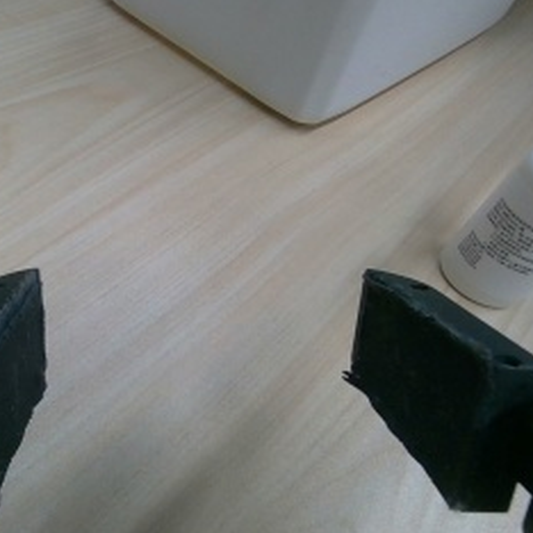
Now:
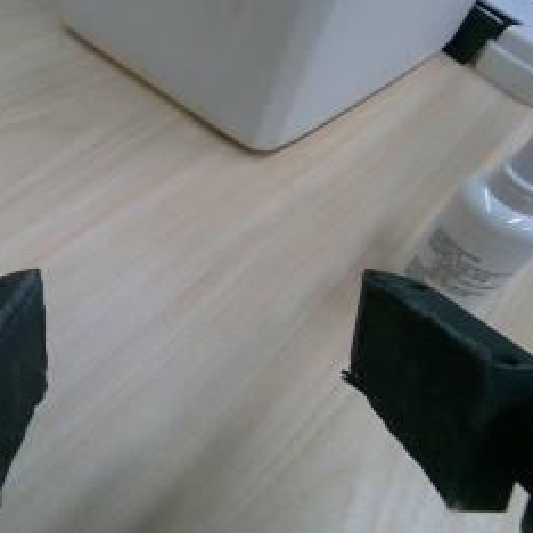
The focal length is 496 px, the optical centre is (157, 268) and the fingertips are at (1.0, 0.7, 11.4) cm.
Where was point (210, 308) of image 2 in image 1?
[255, 280]
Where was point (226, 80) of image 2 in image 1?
[272, 50]
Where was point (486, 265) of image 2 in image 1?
out of view
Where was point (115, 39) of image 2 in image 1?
[156, 9]
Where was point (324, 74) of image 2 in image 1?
[376, 43]
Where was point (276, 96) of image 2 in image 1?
[325, 66]
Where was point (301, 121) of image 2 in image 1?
[349, 95]
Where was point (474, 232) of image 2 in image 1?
out of view
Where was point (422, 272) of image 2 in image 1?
[478, 247]
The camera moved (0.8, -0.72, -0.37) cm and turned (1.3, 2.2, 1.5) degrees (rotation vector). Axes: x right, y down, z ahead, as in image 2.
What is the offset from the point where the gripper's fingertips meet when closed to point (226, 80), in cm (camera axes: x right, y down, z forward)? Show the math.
Same point in image 1: (272, 50)
Lens distortion: small
Corrected for the turn = (272, 50) rotated by (-1.3, -2.2, -1.5) degrees = (246, 62)
Parallax in x = 246 - 226 = 20 px
Pixels from centre = 246 - 157 = 89 px
Depth = (focal length * move right - pixels from centre * move ahead) / parallax = (496 * 0.8 - 89 * (-0.37)) / 20 = (396.8 - (-32.93)) / 20 = 429.73 / 20 = 21.5 cm
Right of the camera = (x - centre x) * depth / focal length = (226 - 157) * 21.5 / 496 = 3.0 cm
Down from the camera = (y - centre y) * depth / focal length = (80 - 268) * 21.5 / 496 = -8.1 cm
From the fingertips = (right, down, depth) - fingertips = (3.0, -8.1, 21.5) - (1.0, 0.7, 11.4) = (2.0, -8.8, 10.1) cm
Between the fingers? no
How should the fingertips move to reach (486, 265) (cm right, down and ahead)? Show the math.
Same point in image 1: out of view, so can't triangulate
Estimated depth: about 15.4 cm
Right of the camera = (x - centre x) * depth / focal length = (486 - 157) * 15.4 / 496 = 10.2 cm
Down from the camera = (y - centre y) * depth / focal length = (265 - 268) * 15.4 / 496 = -0.1 cm
From the fingertips = (right, down, depth) - fingertips = (10.2, -0.1, 15.4) - (1.0, 0.7, 11.4) = (9.2, -0.8, 4.0) cm
Between the fingers? no
